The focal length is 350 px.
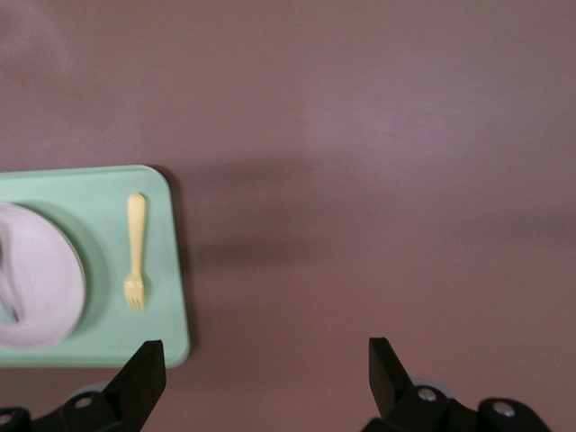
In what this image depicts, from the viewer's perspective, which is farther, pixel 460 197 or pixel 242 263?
pixel 242 263

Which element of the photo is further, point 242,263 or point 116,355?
point 116,355

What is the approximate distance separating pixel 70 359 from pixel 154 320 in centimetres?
14.9

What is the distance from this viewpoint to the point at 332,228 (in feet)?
1.361

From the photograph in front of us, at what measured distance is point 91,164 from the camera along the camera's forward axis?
43.1 centimetres

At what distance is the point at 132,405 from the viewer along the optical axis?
11.8cm

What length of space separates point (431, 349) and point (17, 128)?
0.588 meters

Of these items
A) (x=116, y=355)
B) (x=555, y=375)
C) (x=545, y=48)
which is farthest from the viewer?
(x=116, y=355)

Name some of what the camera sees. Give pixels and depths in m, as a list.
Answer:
- plate [36,289]: 0.470 m

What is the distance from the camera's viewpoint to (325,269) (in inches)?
16.76

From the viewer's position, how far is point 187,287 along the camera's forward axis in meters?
0.450

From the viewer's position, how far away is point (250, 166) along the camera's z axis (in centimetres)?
41.1

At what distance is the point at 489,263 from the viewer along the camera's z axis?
0.403 m

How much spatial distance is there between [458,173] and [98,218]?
0.439 metres

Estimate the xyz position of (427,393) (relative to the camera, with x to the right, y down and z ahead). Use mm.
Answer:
(41, 53, 103)

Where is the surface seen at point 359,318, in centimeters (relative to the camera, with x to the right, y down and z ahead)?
(8.6, 12.6, 43.3)

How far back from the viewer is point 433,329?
0.426m

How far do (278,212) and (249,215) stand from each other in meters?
0.035
